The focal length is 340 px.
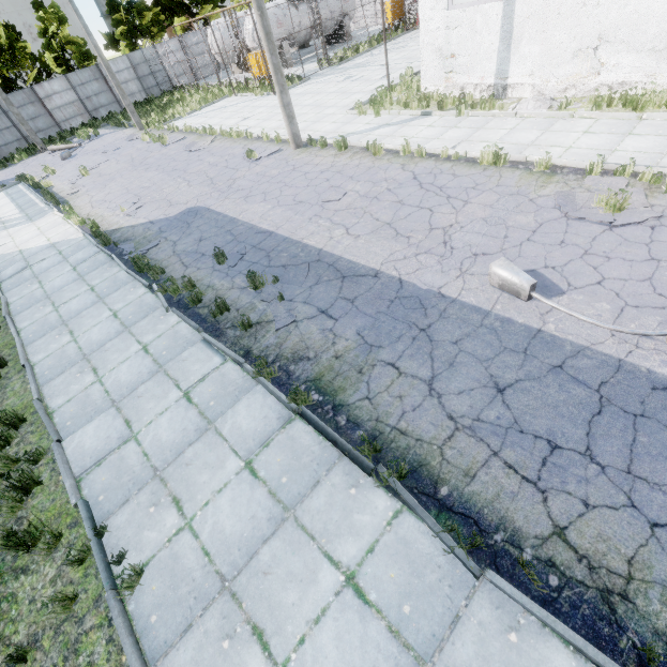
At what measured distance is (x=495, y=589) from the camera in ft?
11.1

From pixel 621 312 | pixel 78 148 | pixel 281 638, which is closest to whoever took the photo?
pixel 281 638

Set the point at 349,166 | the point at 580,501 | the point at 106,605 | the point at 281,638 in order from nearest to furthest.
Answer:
the point at 281,638 < the point at 580,501 < the point at 106,605 < the point at 349,166

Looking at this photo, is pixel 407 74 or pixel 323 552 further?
pixel 407 74

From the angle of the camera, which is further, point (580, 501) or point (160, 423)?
point (160, 423)

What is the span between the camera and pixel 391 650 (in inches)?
128

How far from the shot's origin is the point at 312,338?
634cm

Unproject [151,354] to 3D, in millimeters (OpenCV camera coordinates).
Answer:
(-3751, 439, 7037)

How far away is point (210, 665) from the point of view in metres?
3.45

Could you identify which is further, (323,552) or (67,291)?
(67,291)

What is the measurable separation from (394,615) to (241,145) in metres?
18.1

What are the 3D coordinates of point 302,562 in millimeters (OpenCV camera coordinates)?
(-356, 2619, 3897)

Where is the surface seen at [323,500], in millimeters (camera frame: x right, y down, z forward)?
(-123, 2110, 4316)

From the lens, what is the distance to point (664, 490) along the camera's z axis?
364cm

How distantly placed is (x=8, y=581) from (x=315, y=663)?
4.28 m

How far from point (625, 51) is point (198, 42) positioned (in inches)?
1590

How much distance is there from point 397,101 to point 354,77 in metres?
7.86

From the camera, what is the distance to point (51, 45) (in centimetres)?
3132

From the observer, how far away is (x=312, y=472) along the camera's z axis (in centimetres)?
460

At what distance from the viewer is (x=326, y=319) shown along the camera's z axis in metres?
6.62

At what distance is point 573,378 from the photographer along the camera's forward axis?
4711 mm

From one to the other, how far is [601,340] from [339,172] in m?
9.14

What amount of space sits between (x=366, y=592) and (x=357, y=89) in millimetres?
22014
